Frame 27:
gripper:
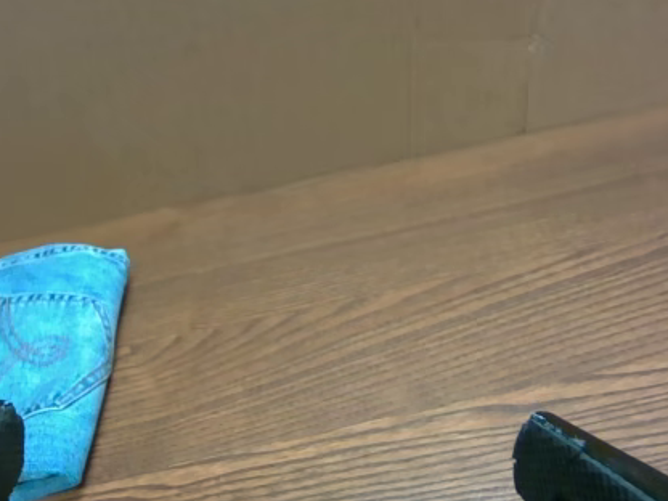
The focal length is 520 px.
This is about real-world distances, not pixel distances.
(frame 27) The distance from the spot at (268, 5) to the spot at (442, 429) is 42.6cm.
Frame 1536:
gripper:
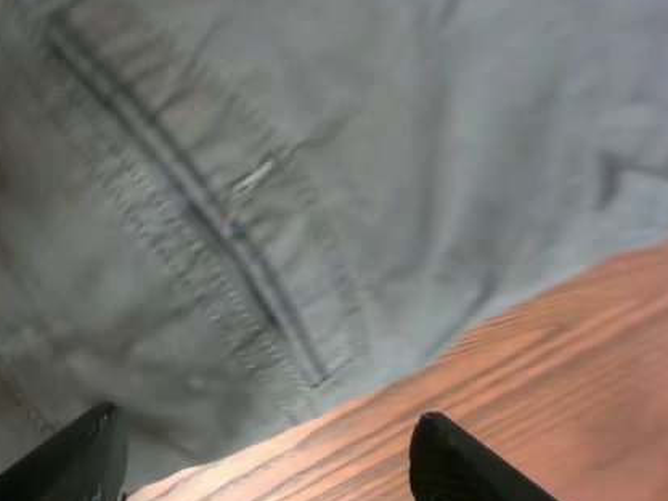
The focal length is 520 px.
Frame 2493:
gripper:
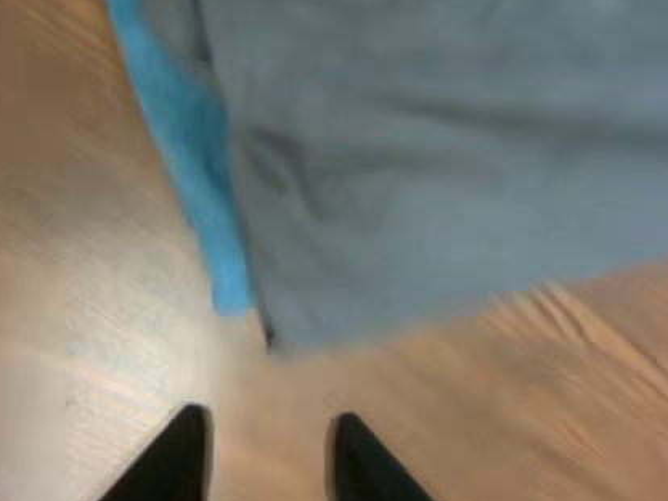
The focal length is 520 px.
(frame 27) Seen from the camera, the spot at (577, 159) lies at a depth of 58.2cm.
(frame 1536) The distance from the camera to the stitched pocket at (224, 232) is 18.9cm.
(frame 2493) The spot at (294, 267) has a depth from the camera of 24.4cm.
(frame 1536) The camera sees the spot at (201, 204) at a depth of 18.3cm.
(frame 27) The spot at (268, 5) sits 51.5cm from the camera.
